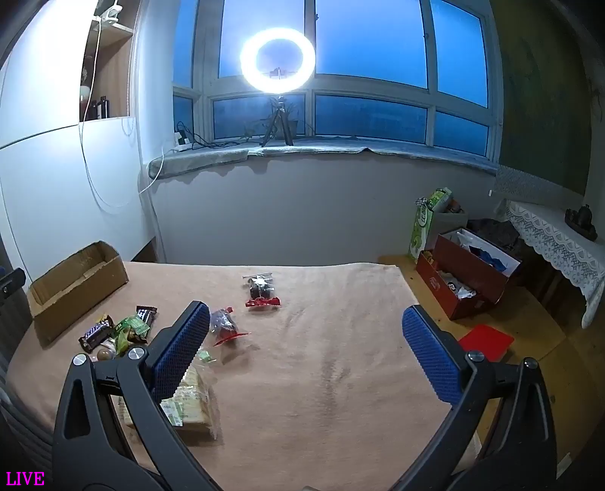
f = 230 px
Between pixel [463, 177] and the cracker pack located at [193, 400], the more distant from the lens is pixel [463, 177].
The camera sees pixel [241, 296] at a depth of 38.3 cm.
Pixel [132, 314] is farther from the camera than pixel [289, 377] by 6.6 cm.
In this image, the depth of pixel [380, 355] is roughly 27.1 cm.
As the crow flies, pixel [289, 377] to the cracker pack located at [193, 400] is 12.0 cm.
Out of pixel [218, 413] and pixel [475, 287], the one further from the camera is pixel [475, 287].
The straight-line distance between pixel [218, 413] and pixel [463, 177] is 108.6 cm.
